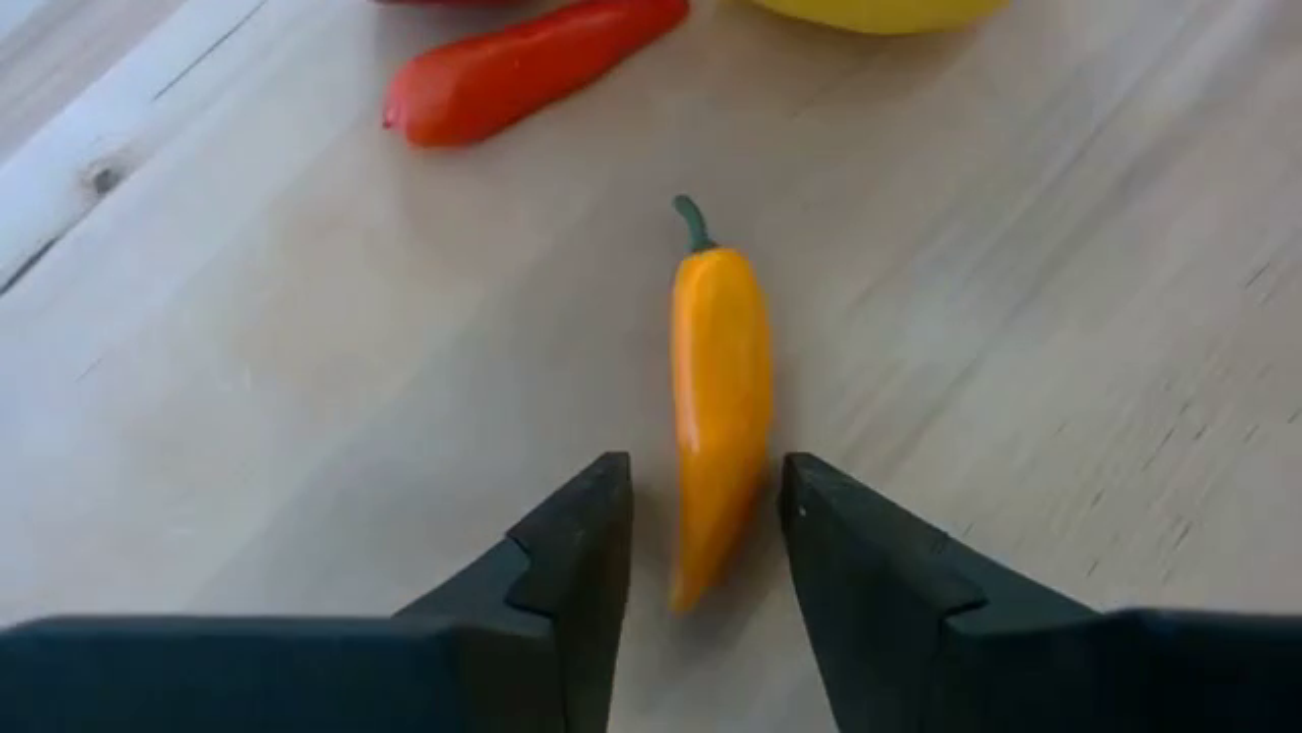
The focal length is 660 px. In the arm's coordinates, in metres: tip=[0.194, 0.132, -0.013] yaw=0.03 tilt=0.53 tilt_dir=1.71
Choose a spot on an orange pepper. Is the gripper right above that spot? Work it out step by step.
Orange pepper: pixel (721, 387)
Going straight down, the gripper lands at: (716, 487)
Offset right in the picture ≈ 0.000 m
Offset up in the picture ≈ 0.015 m
Picture right, in the arm's axes = (cos(yaw), sin(yaw)) = (cos(0.03), sin(0.03)) = (1.000, 0.030)
Picture up, in the arm's axes = (-sin(yaw), cos(yaw)) = (-0.030, 1.000)
Move = offset right * picture right + offset up * picture up = 0.000 * (1.000, 0.030) + 0.015 * (-0.030, 1.000) = (0.000, 0.015) m
New position = tip + move = (0.194, 0.132) + (0.000, 0.015) = (0.194, 0.147) m
Length of the move = sqrt(0.000^2 + 0.015^2) = 0.015 m
Lined up (within 0.02 m)? 0.015 < 0.02, so yes
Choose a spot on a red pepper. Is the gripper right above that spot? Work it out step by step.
Red pepper: pixel (534, 70)
Going straight down, the gripper lands at: (716, 487)
Offset right in the picture ≈ -0.031 m
Offset up in the picture ≈ 0.071 m
Picture right, in the arm's axes = (cos(yaw), sin(yaw)) = (cos(0.03), sin(0.03)) = (1.000, 0.030)
Picture up, in the arm's axes = (-sin(yaw), cos(yaw)) = (-0.030, 1.000)
Move = offset right * picture right + offset up * picture up = -0.031 * (1.000, 0.030) + 0.071 * (-0.030, 1.000) = (-0.033, 0.070) m
New position = tip + move = (0.194, 0.132) + (-0.033, 0.070) = (0.161, 0.202) m
Length of the move = sqrt((-0.033)^2 + 0.070^2) = 0.077 m
Lined up (within 0.02 m)? 0.077 >= 0.02, so no
